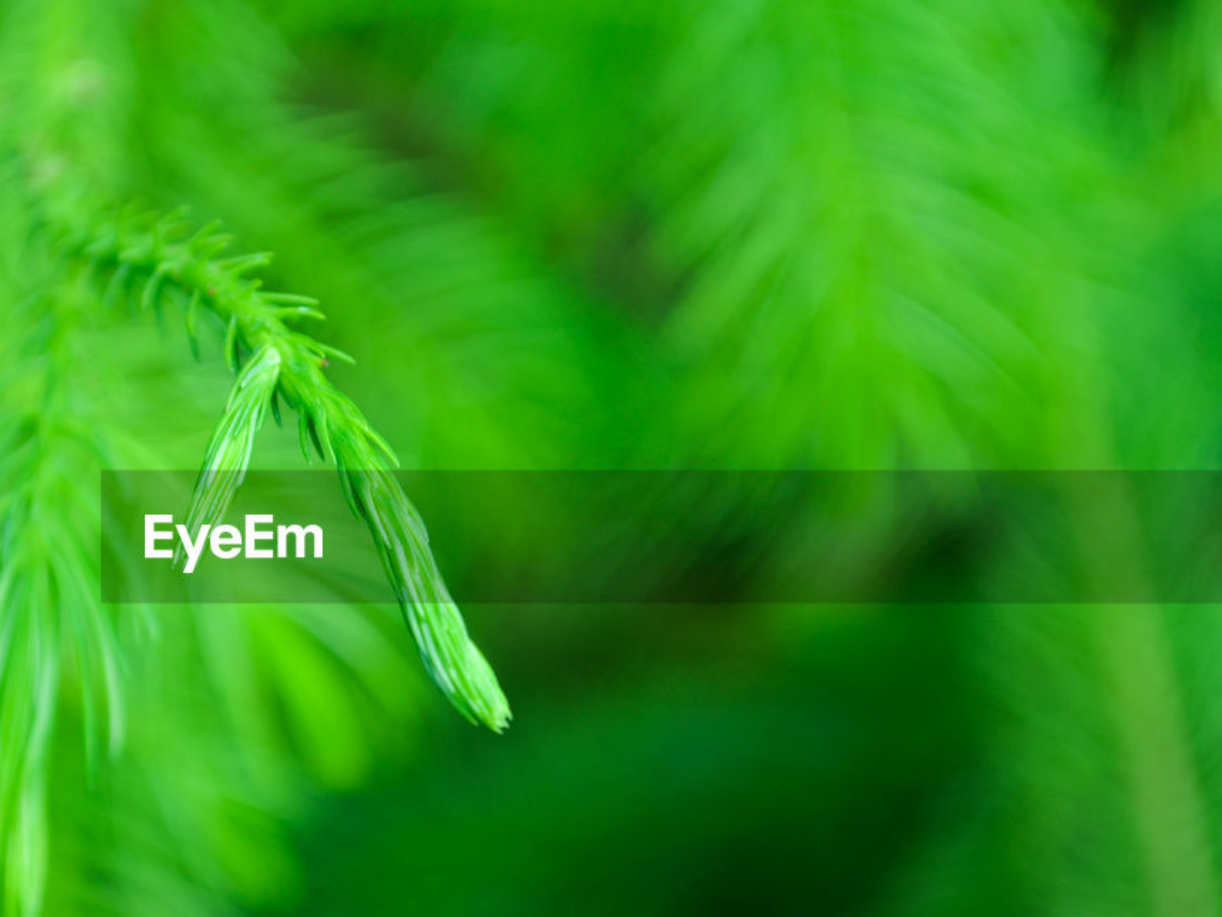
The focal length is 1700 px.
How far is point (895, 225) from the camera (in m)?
0.284
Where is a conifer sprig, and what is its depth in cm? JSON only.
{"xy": [316, 417], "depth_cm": 17.9}
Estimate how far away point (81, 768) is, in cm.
29.6
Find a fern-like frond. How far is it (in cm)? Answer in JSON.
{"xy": [10, 641], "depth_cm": 19.8}
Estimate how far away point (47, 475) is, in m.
0.205
